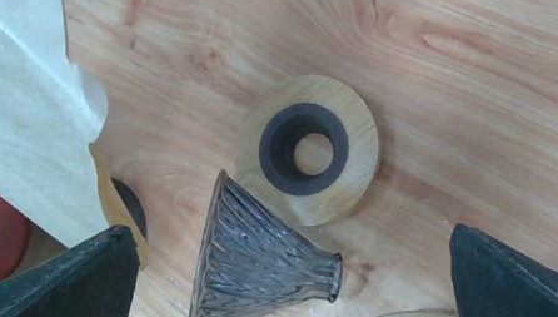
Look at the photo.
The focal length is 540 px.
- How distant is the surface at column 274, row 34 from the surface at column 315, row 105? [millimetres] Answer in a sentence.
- The surface at column 315, row 105 and the surface at column 274, row 34 sit about 80 mm from each other.
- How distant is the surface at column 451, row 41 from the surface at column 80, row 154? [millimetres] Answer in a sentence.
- The surface at column 80, row 154 and the surface at column 451, row 41 sit about 264 mm from each other.
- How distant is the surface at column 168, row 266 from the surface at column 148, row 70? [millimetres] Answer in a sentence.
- The surface at column 148, row 70 and the surface at column 168, row 266 sit about 157 mm from each other.
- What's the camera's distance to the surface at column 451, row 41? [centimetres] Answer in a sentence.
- The surface at column 451, row 41 appears at a camera distance of 34.9 cm.
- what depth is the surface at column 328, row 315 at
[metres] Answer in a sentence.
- The surface at column 328, row 315 has a depth from the camera of 0.352 m.
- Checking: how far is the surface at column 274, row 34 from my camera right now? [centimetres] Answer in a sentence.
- Seen from the camera, the surface at column 274, row 34 lies at a depth of 39.9 cm.
